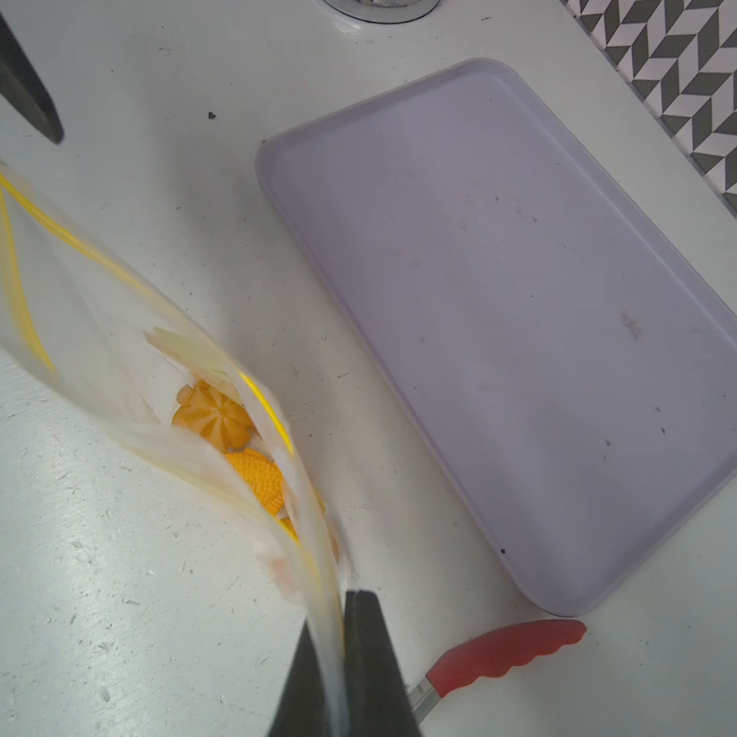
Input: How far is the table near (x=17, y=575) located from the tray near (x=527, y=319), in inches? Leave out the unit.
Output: 14.7
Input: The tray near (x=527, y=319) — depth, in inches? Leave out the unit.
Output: 12.6
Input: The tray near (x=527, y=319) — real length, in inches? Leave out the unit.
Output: 15.8
